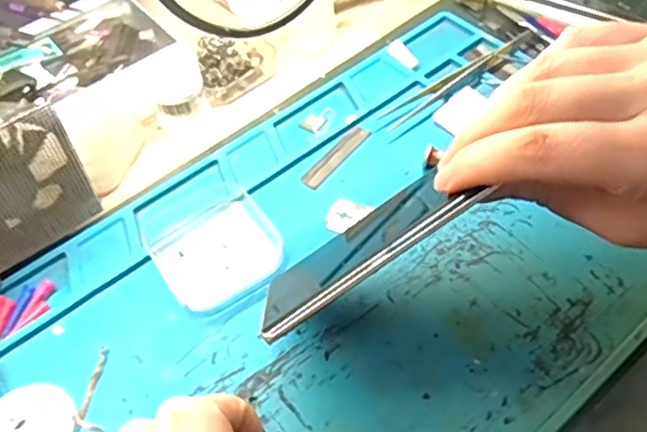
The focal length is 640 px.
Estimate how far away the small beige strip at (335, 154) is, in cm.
39.1
